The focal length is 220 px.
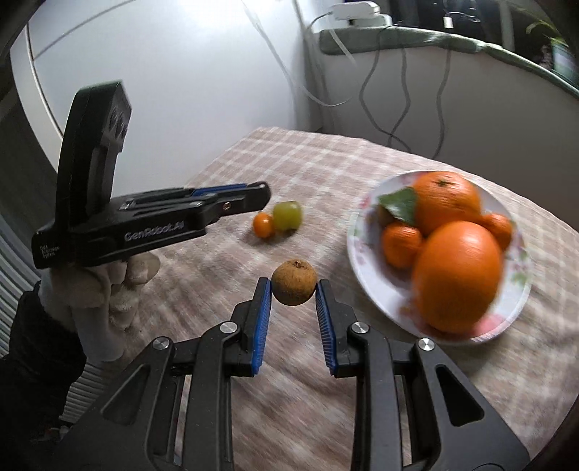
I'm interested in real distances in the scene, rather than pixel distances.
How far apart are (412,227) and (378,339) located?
112 mm

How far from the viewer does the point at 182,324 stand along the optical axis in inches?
7.32

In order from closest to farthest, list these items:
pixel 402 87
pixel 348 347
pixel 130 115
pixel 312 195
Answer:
pixel 348 347, pixel 130 115, pixel 312 195, pixel 402 87

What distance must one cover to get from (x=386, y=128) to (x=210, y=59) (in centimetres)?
46.3

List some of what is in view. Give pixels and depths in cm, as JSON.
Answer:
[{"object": "tiny orange", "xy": [263, 225], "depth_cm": 23.5}, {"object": "small brown fruit", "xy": [294, 282], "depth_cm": 11.2}, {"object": "plate", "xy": [366, 286], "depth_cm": 14.2}, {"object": "big oranges", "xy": [458, 275], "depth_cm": 9.1}, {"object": "green fruit", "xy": [287, 215], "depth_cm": 22.8}]

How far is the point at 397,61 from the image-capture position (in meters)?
0.36

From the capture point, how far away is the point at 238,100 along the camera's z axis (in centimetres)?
42.1

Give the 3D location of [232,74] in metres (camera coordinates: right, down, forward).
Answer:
(-0.125, -0.326, 0.379)

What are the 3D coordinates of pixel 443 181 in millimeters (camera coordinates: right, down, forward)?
(125, -39, 149)

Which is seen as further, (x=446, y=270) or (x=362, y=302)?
(x=362, y=302)

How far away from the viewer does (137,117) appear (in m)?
0.28

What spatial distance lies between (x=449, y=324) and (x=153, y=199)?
0.743ft

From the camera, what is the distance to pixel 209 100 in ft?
1.22

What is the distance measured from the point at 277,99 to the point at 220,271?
0.47 m

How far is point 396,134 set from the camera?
51.1cm

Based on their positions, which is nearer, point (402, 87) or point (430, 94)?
point (430, 94)

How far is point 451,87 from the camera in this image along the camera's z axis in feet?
1.06

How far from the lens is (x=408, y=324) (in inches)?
4.66
